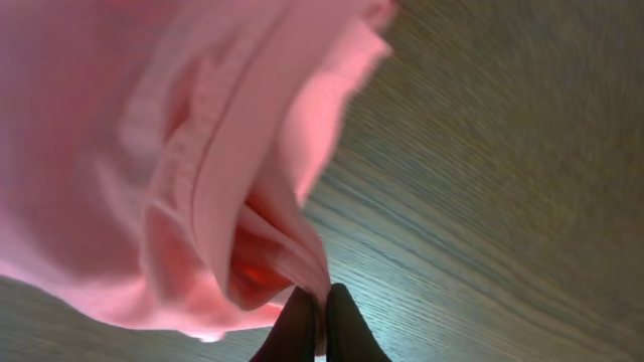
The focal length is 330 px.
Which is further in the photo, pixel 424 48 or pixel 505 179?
pixel 505 179

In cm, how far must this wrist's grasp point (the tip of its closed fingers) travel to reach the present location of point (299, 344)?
3.6

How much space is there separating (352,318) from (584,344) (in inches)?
9.74

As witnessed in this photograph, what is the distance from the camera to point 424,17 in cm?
14.7

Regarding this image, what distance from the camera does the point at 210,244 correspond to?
5.28 inches

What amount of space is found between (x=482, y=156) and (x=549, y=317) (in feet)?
0.415

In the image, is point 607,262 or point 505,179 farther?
point 607,262

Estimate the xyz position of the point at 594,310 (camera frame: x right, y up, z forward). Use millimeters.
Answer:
(183, -87, 216)

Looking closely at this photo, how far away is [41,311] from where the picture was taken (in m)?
0.151

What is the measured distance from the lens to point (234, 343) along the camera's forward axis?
0.569 feet

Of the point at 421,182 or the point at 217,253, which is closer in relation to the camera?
the point at 217,253

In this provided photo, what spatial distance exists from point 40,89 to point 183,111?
54 millimetres

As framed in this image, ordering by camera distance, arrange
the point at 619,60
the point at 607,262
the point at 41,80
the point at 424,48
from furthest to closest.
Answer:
the point at 607,262
the point at 619,60
the point at 424,48
the point at 41,80

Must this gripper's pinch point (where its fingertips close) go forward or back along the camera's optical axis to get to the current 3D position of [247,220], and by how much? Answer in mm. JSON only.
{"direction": "forward", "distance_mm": 35}

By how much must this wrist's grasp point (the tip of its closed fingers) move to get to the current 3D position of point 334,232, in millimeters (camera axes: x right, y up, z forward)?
(8, 8, 72)

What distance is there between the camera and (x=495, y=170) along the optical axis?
174 mm

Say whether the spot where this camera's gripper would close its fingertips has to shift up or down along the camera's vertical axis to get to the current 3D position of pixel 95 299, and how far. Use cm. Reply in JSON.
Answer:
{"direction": "down", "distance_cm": 2.0}

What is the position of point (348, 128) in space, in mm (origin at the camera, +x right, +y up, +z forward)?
(14, 24, 154)

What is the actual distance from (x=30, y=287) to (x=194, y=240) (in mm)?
81

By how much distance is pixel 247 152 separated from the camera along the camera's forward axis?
135 mm

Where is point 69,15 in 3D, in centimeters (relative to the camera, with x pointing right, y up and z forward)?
(-9.3, 6.1, 12.1)

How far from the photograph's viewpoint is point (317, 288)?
0.093 m

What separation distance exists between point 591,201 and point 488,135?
0.085m

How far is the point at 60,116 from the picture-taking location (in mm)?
130

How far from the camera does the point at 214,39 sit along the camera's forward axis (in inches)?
5.07

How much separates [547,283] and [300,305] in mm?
197

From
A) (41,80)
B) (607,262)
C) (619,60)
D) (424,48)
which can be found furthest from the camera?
(607,262)
